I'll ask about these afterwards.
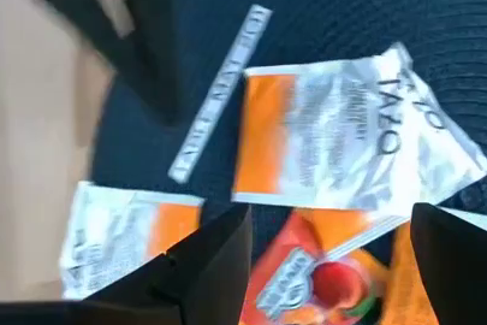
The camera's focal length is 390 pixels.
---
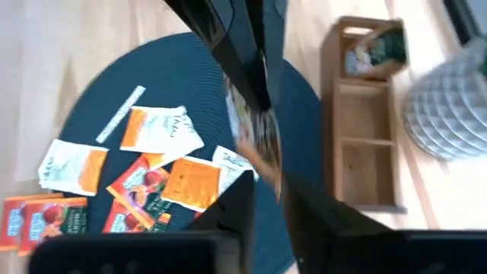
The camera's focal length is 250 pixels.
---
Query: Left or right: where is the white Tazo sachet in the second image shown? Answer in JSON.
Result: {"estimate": "left"}
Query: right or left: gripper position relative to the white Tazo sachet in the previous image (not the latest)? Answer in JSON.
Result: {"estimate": "left"}
